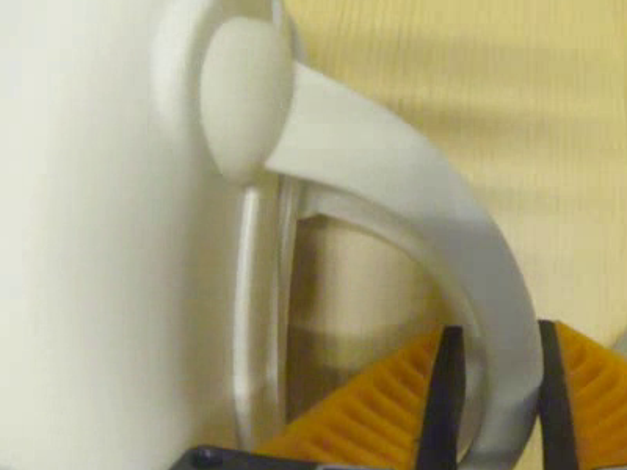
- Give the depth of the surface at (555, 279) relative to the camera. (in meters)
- 0.23 m
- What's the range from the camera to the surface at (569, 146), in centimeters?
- 23 cm
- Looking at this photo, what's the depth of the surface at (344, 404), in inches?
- 5 in
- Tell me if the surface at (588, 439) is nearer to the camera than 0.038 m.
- no
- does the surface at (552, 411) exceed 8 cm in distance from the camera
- yes
